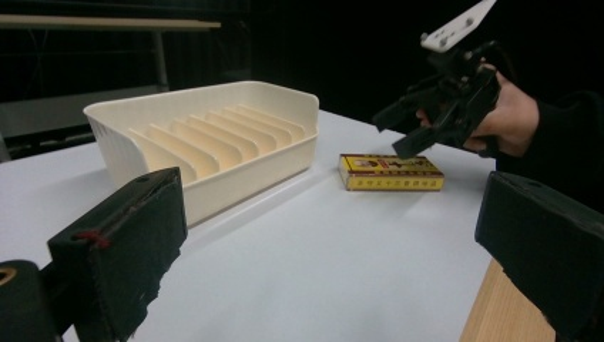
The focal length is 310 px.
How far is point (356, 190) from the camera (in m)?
0.377
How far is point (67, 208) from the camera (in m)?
0.307
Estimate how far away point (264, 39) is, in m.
1.513
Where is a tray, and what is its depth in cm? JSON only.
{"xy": [250, 167], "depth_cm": 31.4}
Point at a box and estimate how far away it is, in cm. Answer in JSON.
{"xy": [391, 173], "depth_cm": 37.4}
